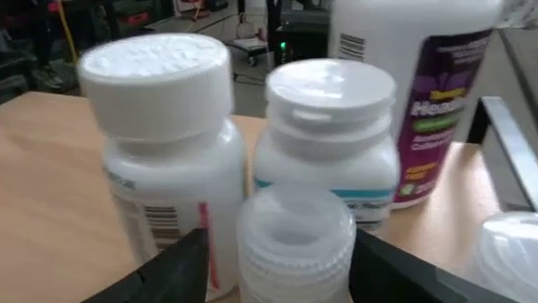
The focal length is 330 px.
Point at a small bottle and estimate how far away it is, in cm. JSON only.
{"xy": [325, 148], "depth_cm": 9.6}
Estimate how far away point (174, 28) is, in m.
3.86
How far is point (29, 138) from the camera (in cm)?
25.0
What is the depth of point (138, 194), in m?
0.10
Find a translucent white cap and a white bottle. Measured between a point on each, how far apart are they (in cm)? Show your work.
Translucent white cap: at (296, 229), depth ≈ 8.9 cm
White bottle: at (155, 77), depth ≈ 8.4 cm
Gap in the image plane ≈ 5.4 cm
Depth gap = 8.9 - 8.4 = 0.5 cm
Distance = √(gap in the image plane² + depth gap²) = √(5.4² + 0.5²) = 5.4 cm
